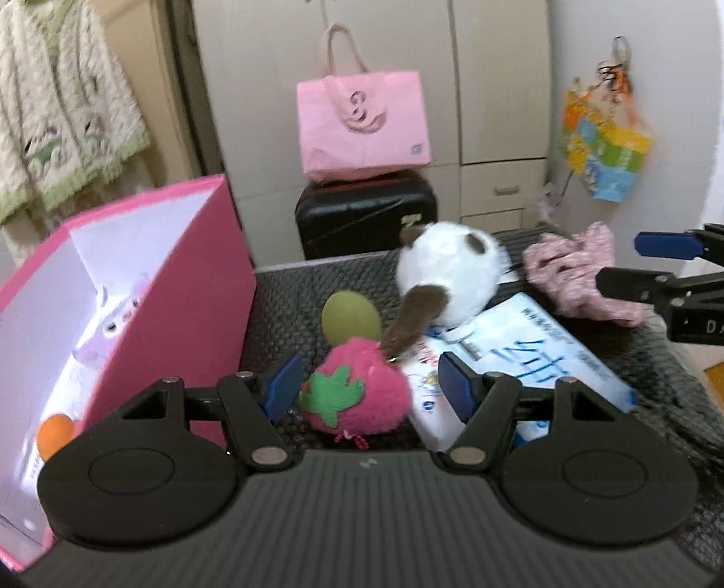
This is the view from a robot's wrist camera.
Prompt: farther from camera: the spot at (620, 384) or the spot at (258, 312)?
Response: spot at (258, 312)

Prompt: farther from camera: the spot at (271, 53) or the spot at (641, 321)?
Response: spot at (271, 53)

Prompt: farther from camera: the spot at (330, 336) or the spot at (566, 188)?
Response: spot at (566, 188)

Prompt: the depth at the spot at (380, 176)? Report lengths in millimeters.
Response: 841

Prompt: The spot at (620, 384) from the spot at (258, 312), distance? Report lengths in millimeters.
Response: 276

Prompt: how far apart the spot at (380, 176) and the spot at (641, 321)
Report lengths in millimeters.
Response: 723

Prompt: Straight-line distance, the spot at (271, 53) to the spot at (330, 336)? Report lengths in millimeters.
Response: 829

